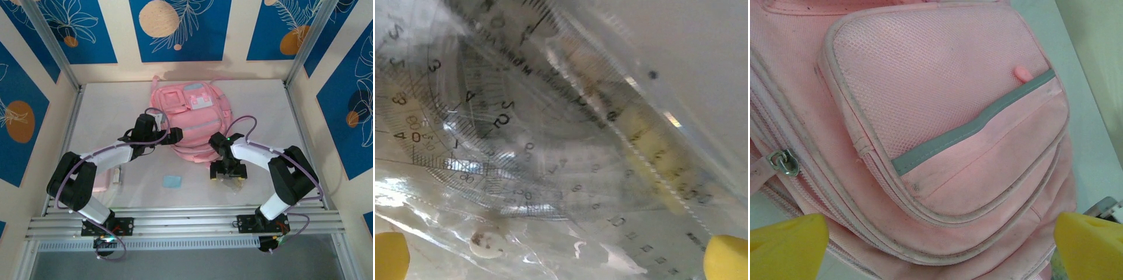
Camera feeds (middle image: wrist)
How much distance separates the camera from the protractor at [539, 143]?
A) 8.4cm
B) 4.7cm
Answer: A) 8.4cm
Can you estimate how far the spot at pixel [575, 54] is from the protractor at [539, 143]?
A) 11.9cm
B) 5.6cm
C) 25.4cm
D) 2.6cm
Answer: D) 2.6cm
Check: the spot at pixel [566, 47] nearer than 5cm to camera?
A) No
B) Yes
Answer: A) No
Can you estimate how far the spot at pixel [545, 260] is from the spot at pixel [718, 243]?
A) 5.9cm
B) 10.6cm
C) 3.3cm
Answer: A) 5.9cm
